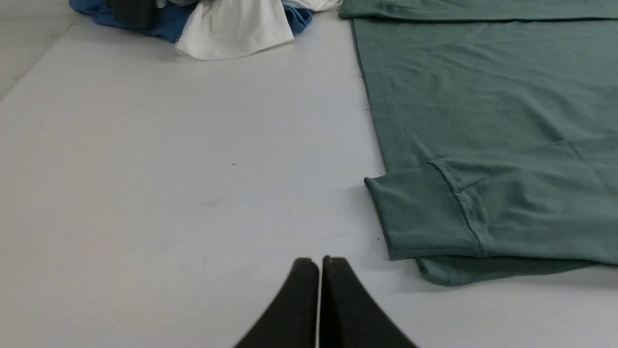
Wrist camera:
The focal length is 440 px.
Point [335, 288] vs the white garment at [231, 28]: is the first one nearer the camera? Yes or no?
yes
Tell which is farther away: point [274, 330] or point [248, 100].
point [248, 100]
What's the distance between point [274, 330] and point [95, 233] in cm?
28.1 centimetres
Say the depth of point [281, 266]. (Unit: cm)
28.4 centimetres
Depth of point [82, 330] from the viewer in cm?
25.7 centimetres
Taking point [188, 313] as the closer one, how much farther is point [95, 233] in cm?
5.6 centimetres
